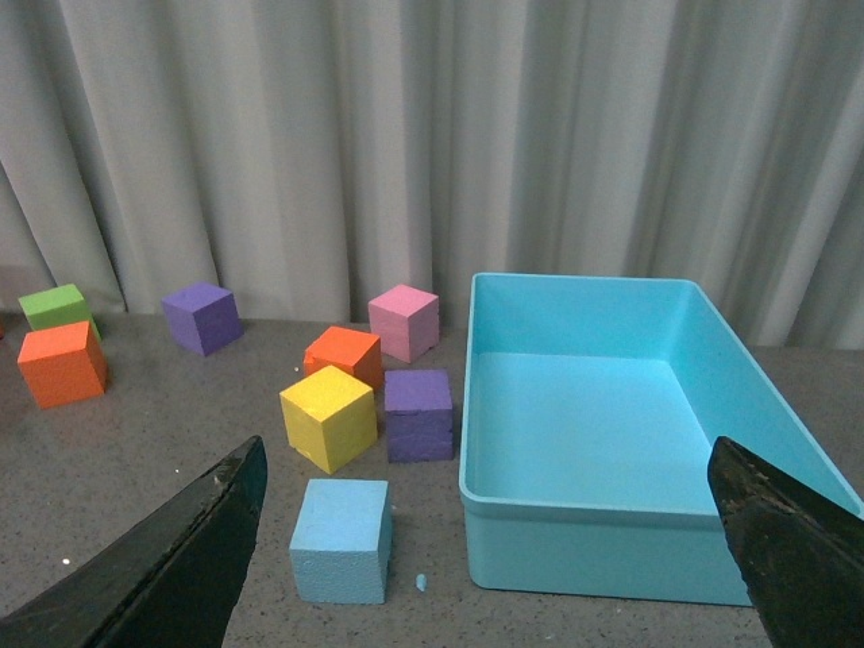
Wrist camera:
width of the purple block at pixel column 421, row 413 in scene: 6 cm.
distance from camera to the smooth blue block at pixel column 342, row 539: 35 cm.
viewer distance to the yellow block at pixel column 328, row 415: 45 cm.
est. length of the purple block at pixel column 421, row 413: 8 cm.
